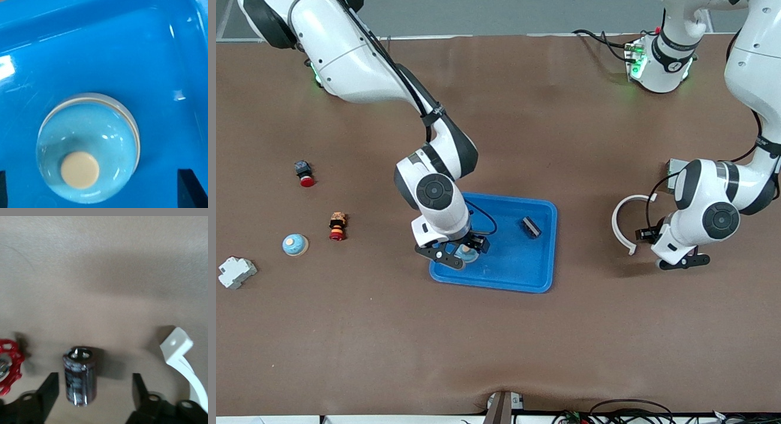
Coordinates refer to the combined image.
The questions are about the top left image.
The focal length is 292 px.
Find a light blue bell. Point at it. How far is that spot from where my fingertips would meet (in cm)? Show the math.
Where the fingertips would meet: at (91, 175), depth ≈ 16.4 cm
Light blue bell: at (87, 149), depth ≈ 15.1 cm
Ahead = object depth - fingertip depth = 15.1 - 16.4 = -1.3 cm
Right of the fingertips ≈ -0.1 cm
Down from the fingertips ≈ -1.8 cm
Distance = √(ahead² + right² + down²) = √((-1.3)² + (-0.1)² + (-1.8)²) = 2.2 cm
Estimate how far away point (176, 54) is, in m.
0.178
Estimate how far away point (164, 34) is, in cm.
17.7
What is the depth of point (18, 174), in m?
0.198
